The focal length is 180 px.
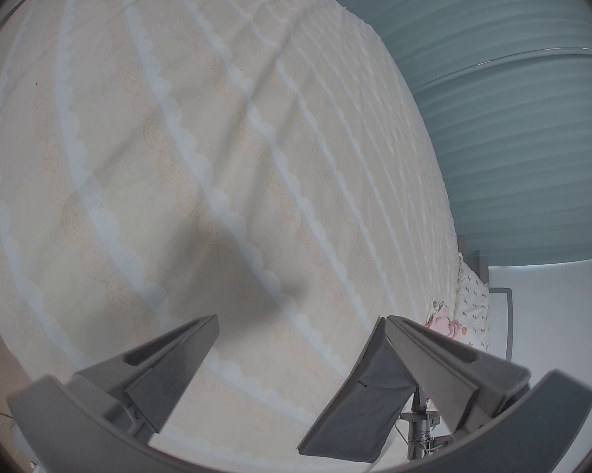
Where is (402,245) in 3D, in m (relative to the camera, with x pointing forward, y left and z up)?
(0.342, -0.220, -0.020)

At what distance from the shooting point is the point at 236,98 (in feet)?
0.459

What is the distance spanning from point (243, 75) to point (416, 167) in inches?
21.49

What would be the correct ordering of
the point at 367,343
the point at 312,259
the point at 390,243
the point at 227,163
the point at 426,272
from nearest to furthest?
the point at 227,163 → the point at 312,259 → the point at 367,343 → the point at 390,243 → the point at 426,272

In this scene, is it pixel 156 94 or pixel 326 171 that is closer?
pixel 156 94

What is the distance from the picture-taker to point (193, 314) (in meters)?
0.114

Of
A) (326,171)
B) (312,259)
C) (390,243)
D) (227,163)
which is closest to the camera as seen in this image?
(227,163)

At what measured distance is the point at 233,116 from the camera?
138mm

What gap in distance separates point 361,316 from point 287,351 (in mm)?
129

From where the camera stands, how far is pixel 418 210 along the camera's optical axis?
0.441m

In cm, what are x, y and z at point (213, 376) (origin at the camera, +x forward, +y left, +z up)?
(11.5, 6.5, -11.0)

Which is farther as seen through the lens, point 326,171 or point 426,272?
point 426,272

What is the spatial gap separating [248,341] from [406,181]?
457mm

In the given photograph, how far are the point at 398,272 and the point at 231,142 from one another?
0.344 metres

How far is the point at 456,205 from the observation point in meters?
1.186

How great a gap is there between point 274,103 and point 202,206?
0.441 ft

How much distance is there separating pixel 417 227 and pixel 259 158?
1.427ft

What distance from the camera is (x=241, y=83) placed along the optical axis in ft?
0.464

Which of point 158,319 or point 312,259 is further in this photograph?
point 312,259

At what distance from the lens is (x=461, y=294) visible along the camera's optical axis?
0.900 m

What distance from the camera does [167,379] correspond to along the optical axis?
0.154ft

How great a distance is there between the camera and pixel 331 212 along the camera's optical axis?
0.692ft

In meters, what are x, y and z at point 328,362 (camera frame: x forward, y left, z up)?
(0.194, -0.038, -0.153)
